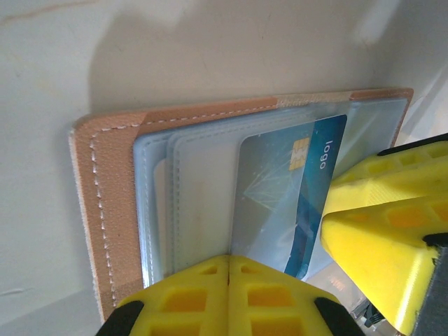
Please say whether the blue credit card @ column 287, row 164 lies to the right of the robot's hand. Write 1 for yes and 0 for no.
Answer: 1
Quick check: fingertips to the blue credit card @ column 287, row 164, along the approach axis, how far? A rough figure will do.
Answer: 2 centimetres
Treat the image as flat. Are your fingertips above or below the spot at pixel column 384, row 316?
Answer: above
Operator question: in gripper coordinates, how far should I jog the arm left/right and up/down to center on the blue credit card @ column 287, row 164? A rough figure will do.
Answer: right by 2 centimetres; up by 3 centimetres
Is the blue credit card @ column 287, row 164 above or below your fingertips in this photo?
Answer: above
